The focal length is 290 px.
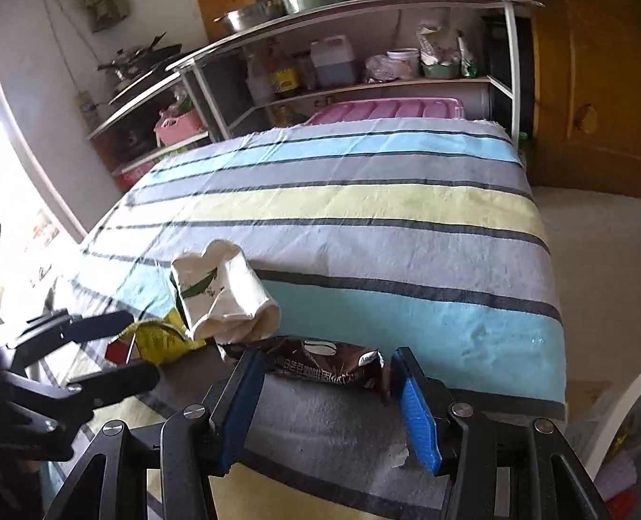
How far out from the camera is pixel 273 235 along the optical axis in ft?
0.688

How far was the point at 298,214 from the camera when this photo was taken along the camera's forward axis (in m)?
0.219

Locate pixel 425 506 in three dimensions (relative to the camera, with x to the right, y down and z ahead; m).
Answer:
(0.038, 0.089, 0.073)

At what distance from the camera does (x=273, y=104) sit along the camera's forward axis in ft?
3.724

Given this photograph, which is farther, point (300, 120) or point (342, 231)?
point (300, 120)

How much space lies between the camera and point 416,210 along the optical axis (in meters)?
0.186

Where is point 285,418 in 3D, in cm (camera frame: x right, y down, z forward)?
(-1.6, 6.9, 11.4)

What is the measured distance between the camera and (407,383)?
91 mm

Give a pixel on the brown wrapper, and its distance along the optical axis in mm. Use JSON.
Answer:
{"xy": [327, 364], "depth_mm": 111}

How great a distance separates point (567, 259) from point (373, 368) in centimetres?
92.6

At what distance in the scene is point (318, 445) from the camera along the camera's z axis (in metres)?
0.102

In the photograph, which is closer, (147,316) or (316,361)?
(316,361)

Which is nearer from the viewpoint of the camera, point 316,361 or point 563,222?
point 316,361

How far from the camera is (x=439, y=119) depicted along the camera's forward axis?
283 mm

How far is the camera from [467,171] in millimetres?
204

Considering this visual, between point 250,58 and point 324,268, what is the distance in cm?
119.0

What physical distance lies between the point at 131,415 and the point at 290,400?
10.7 cm

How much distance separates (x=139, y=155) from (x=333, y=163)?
1.293 meters

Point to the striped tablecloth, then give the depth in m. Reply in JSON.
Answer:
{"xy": [422, 211], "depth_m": 0.184}
